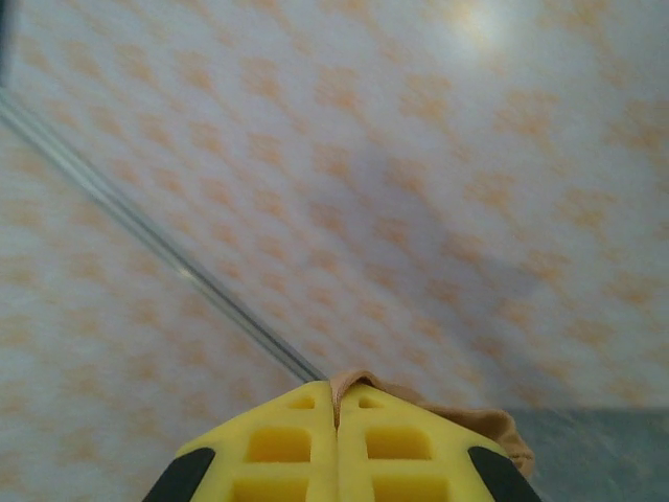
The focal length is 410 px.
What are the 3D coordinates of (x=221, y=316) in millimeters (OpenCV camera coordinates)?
(-237, 139, 822)

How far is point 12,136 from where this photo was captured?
0.667 m

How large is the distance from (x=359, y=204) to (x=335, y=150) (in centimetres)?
8.0

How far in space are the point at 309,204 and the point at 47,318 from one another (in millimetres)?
453

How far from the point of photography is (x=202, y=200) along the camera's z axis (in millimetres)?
660

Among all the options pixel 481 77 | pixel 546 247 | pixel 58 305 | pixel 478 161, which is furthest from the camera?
pixel 58 305

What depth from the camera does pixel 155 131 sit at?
593 millimetres

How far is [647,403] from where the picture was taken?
0.558m

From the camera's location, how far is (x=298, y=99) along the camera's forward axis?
46.1 centimetres

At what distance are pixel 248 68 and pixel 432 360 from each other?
0.537 meters

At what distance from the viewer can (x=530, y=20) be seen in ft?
1.061

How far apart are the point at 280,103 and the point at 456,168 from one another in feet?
0.701

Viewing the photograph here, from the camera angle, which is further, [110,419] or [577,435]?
[110,419]

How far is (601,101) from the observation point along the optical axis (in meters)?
0.342

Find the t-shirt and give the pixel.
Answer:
[491,424]

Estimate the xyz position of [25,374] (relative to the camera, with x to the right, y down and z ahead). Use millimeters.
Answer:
(-460, 187, 595)

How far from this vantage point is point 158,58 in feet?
1.642

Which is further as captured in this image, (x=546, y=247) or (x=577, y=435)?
(x=577, y=435)
